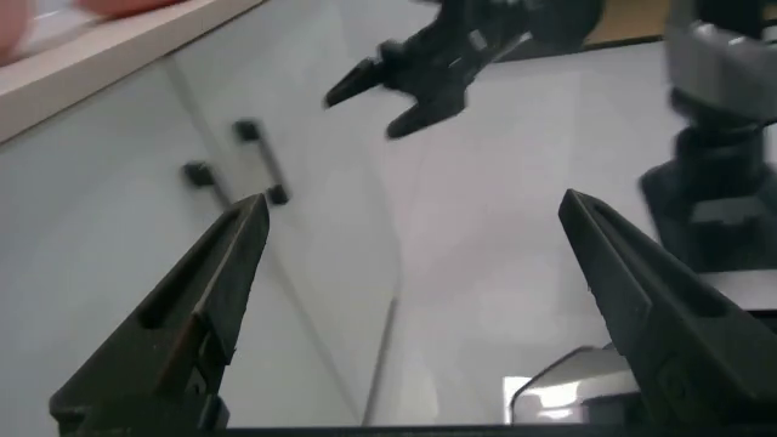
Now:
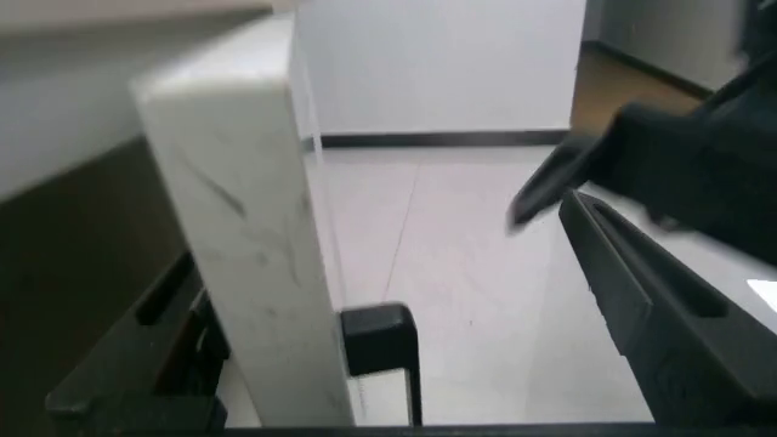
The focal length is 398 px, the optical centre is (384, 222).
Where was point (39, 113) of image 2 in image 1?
[261, 40]
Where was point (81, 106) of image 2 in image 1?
[270, 36]
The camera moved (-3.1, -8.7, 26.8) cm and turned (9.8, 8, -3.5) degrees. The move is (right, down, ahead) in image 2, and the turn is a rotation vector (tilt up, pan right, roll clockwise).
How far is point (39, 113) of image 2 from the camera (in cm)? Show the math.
In image 1: (261, 40)
Lens distortion: small
With the camera's turn undone = (261, 40) rotated by (-9.8, -8, 3.5) degrees = (216, 102)
Parallax in x = 216 − 39 = 177 px
Pixels from centre = 216 − 384 = -168 px
Depth = (focal length × move right − pixels from centre × move ahead) ÷ parallax = (398 × (-3.1) − (-168) × 26.8) ÷ 177 = (-1233.8 − (-4502.4)) ÷ 177 = 3268.6 ÷ 177 = 18.5 cm
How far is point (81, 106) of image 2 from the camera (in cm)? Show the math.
In image 1: (270, 36)
Lens distortion: small
With the camera's turn undone = (270, 36) rotated by (-9.8, -8, 3.5) degrees = (226, 99)
Parallax in x = 226 − 81 = 145 px
Pixels from centre = 226 − 384 = -158 px
Depth = (focal length × move right − pixels from centre × move ahead) ÷ parallax = (398 × (-3.1) − (-158) × 26.8) ÷ 145 = (-1233.8 − (-4234.4)) ÷ 145 = 3000.6 ÷ 145 = 20.7 cm
